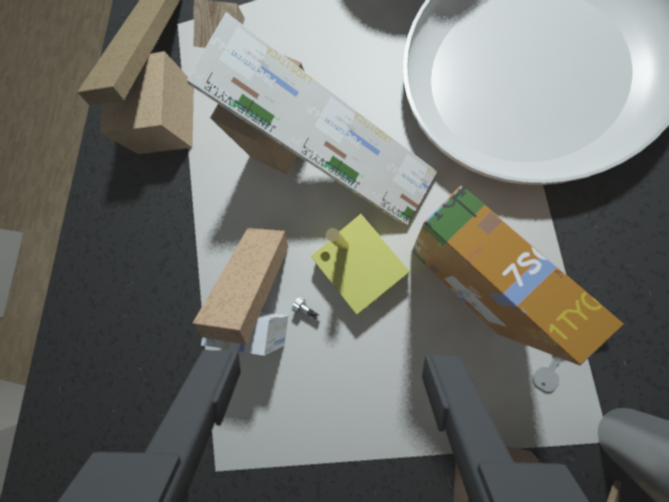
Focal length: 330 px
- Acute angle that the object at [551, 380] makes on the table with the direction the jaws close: 59 deg
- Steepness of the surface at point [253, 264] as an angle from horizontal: 38 deg
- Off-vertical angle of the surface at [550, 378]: 90 deg
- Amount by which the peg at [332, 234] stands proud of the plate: 6.5 cm
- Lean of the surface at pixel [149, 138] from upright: 0 deg
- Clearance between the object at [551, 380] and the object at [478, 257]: 4.8 cm
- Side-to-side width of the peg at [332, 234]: 1.2 cm
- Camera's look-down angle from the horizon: 77 deg
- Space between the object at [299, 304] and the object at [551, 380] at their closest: 22.3 cm
